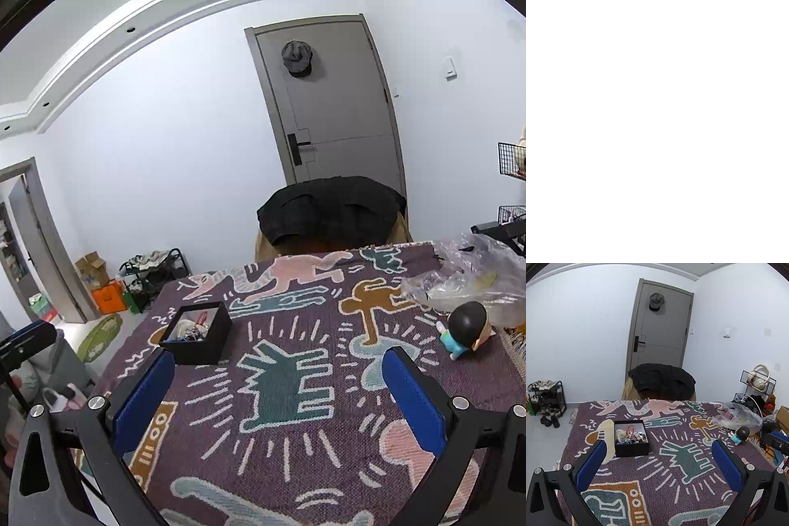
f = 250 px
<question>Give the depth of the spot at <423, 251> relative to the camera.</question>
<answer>52.3cm</answer>
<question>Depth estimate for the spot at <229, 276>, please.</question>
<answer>69.6cm</answer>
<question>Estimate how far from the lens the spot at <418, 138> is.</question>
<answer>115.7cm</answer>
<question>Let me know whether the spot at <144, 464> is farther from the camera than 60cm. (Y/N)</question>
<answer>N</answer>
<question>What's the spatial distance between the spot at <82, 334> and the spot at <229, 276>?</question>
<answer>260.2cm</answer>
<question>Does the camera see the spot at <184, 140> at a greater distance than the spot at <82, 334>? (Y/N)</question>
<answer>N</answer>
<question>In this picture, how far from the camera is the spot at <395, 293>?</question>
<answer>43.9cm</answer>
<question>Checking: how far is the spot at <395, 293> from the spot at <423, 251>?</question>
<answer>18.3cm</answer>
